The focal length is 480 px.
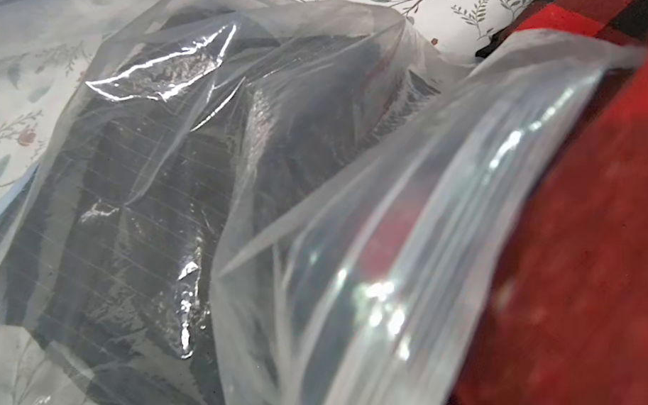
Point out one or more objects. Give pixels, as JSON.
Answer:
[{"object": "bag", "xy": [162, 75]}]

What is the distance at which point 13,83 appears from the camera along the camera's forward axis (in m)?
0.419

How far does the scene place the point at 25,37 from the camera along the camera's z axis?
44.3 cm

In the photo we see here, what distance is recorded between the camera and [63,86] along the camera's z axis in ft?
1.362

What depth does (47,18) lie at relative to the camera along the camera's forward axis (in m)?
0.452

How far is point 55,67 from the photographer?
0.426m

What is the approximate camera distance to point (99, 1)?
466 millimetres
